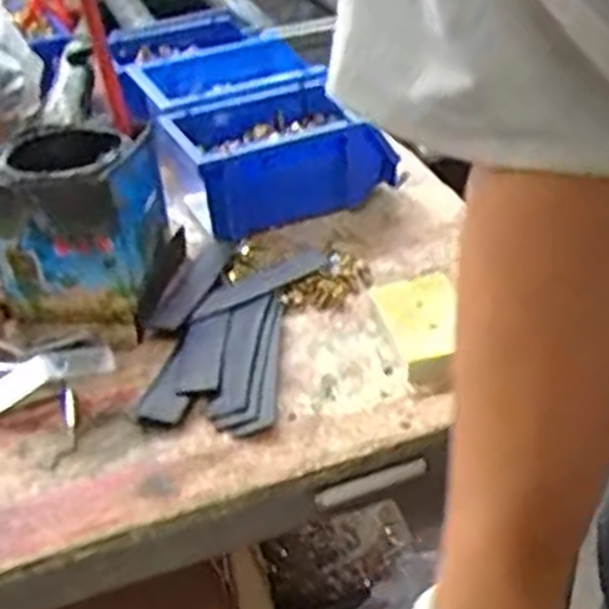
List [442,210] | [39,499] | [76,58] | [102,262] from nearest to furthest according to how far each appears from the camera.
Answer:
[39,499], [102,262], [442,210], [76,58]

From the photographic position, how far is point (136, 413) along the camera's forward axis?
0.51m

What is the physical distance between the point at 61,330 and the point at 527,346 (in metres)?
0.34

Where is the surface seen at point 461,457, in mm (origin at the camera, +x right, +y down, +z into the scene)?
(65, 63, 364)

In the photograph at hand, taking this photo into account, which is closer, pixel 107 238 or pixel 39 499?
pixel 39 499

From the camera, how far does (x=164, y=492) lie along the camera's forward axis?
1.488 ft

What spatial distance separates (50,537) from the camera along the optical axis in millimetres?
435

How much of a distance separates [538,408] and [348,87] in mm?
148

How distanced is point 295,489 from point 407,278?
19.7cm

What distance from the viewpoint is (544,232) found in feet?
1.17

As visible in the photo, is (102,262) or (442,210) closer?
(102,262)

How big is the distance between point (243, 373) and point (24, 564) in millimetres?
162

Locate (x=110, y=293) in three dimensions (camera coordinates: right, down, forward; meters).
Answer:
(-0.125, -0.006, 0.575)

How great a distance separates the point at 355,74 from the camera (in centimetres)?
34.8

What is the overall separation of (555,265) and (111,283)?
30.8 centimetres

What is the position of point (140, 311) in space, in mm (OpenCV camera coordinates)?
(-108, 5, 585)

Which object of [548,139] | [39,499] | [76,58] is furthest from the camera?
[76,58]

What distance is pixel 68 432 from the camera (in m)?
0.50

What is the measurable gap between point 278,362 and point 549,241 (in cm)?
21.7

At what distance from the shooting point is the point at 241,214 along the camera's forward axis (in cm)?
65.7

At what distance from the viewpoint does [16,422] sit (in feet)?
1.67

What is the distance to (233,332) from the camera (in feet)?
1.80

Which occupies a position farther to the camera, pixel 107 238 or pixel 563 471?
pixel 107 238
